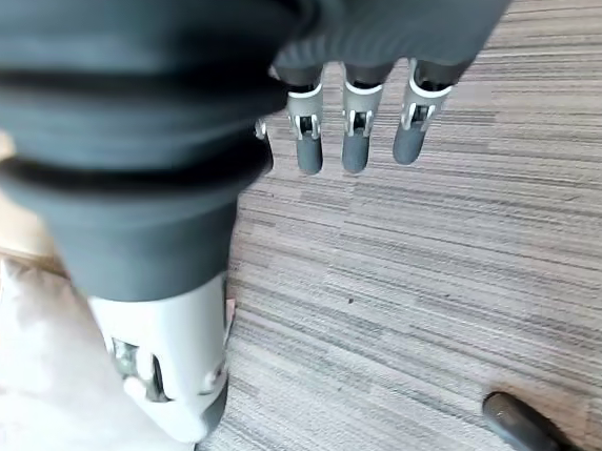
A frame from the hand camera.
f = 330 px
Okay, the spot at 435,301 versus the spot at 317,186: which one's closer to the camera?

the spot at 435,301

Okay, the spot at 475,147 versus the spot at 466,435: which one's closer to the camera?

the spot at 466,435

Okay, the spot at 245,331 versus the spot at 74,0: which one's closer to the camera?

the spot at 74,0

Range to the spot at 569,186?

It's about 566 mm away.

